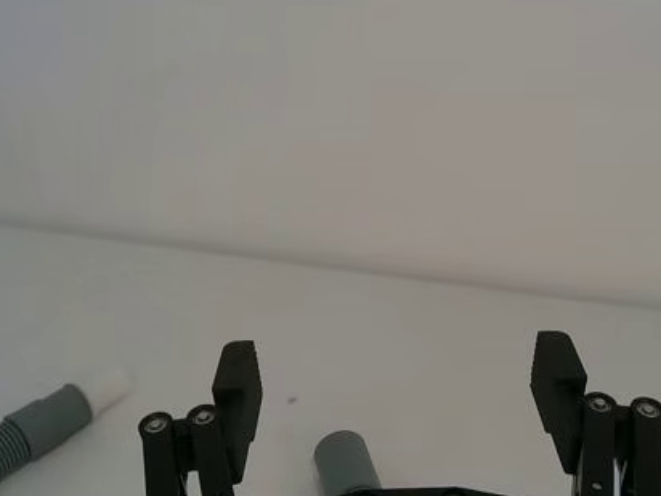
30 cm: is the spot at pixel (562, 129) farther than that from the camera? yes
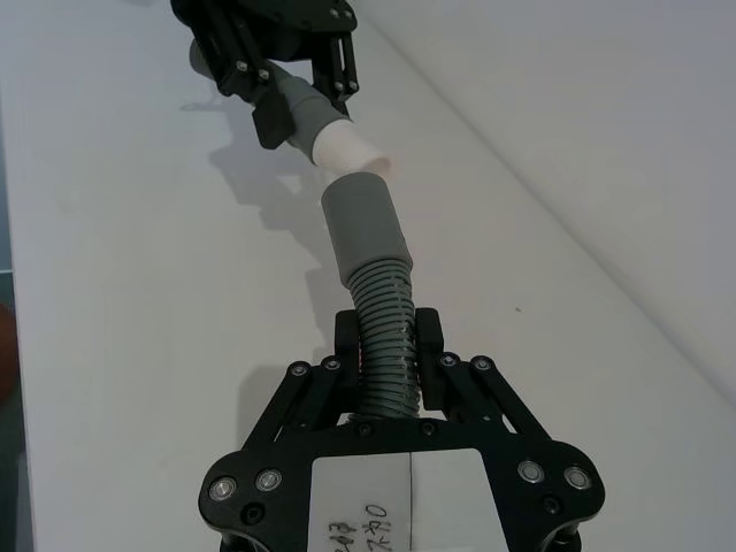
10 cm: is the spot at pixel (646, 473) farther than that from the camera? yes
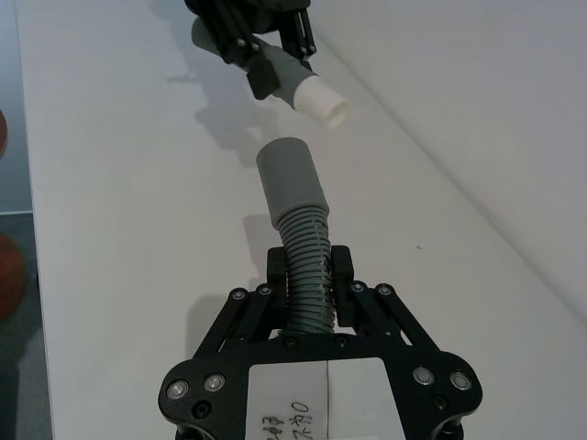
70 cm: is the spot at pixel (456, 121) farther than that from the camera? no
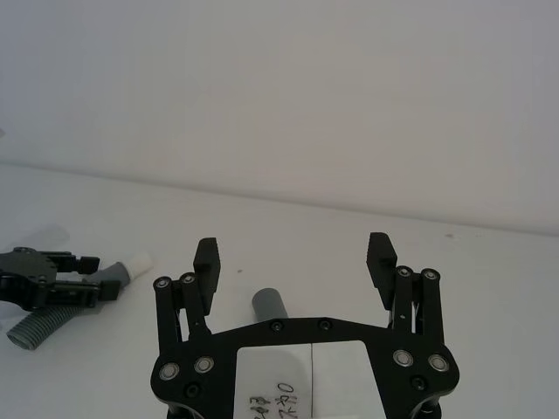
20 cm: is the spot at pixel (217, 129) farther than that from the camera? yes
